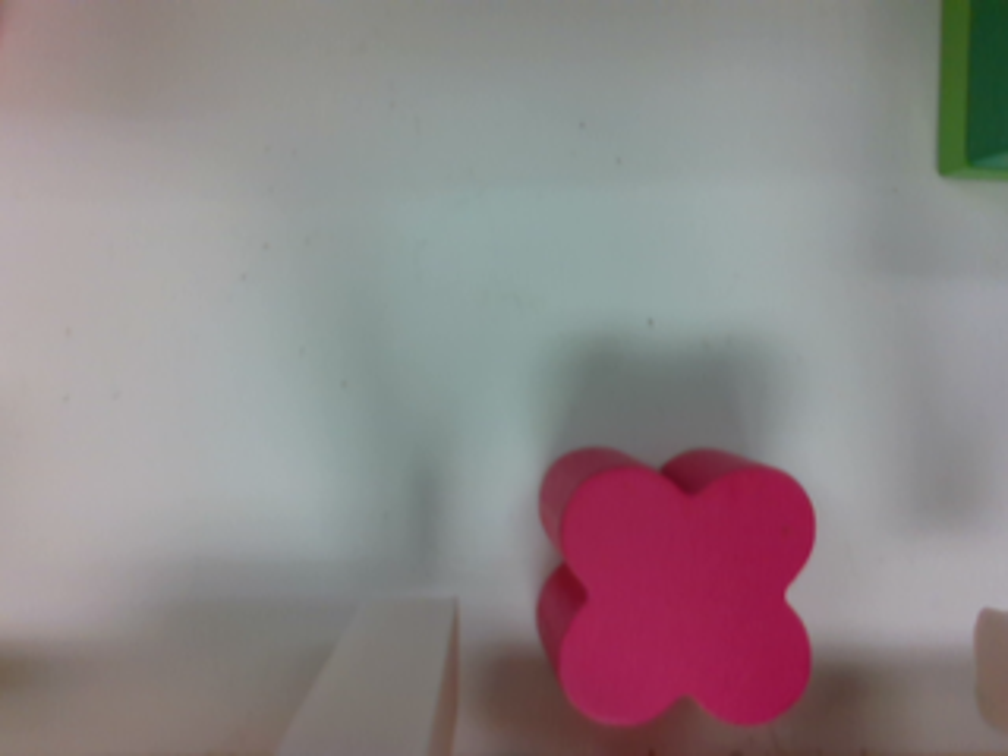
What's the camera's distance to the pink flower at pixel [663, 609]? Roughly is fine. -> Approximately 15cm.
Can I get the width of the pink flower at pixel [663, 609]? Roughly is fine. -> 4cm, roughly.
